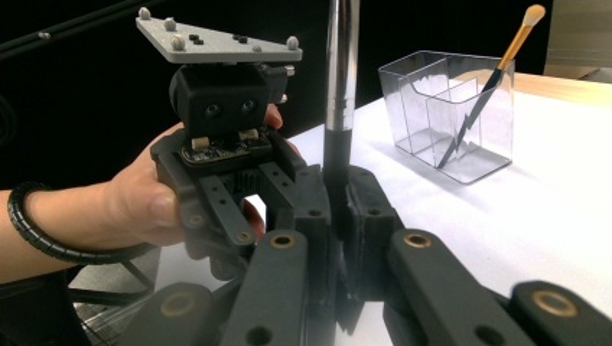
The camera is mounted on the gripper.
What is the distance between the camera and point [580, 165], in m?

I'd say 0.266 m.

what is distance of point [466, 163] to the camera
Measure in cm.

Looks like 28.8 cm.

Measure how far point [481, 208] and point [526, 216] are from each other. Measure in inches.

Somewhere around 1.3 in.

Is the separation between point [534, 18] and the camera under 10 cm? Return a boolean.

False

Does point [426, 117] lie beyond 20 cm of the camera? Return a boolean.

True

